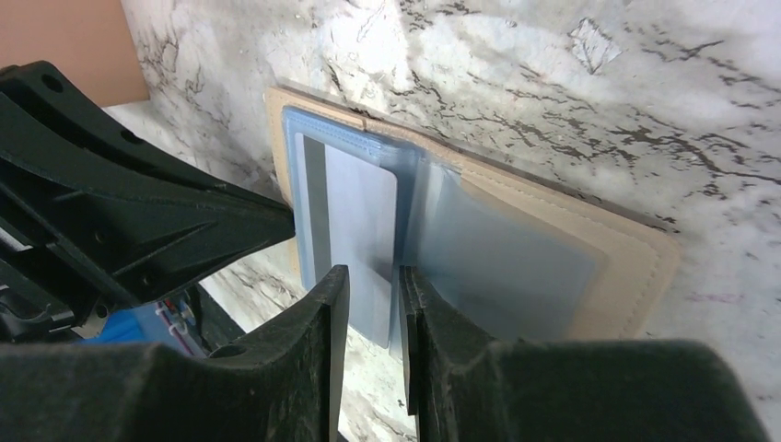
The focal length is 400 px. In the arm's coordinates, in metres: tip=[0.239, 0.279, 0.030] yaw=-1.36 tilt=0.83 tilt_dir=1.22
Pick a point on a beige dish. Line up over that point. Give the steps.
Beige dish: pixel (635, 252)
Where the gripper would land: (392, 262)
Gap right in the image: about 0.076 m
Gap up in the image: about 0.032 m
Image right, in the arm's axes = (cos(yaw), sin(yaw)) = (cos(-1.36), sin(-1.36)) = (0.209, -0.978)
Image up, in the arm's axes = (-sin(yaw), cos(yaw)) = (0.978, 0.209)
Move = gap right * image right + gap up * image up = 0.076 * (0.209, -0.978) + 0.032 * (0.978, 0.209) = (0.047, -0.068) m
Target = tip + move = (0.239, 0.279) + (0.047, -0.068) = (0.286, 0.211) m
Length of the move = sqrt(0.047^2 + (-0.068)^2) = 0.083 m
Already lined up (within 0.02 m)? 0.083 >= 0.02, so no
